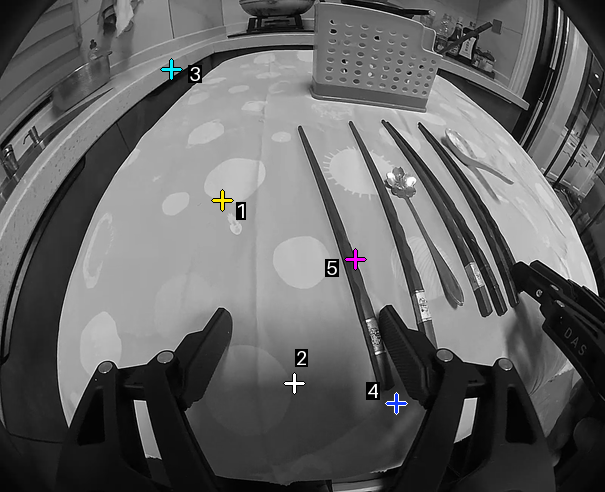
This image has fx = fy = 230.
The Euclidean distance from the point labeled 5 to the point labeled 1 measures 103 mm.
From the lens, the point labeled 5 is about 139 mm away.
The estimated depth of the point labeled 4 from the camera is 93 mm.
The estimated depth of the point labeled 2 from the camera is 100 mm.
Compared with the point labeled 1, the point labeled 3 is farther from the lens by 185 mm.
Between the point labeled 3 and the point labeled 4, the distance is 645 mm.
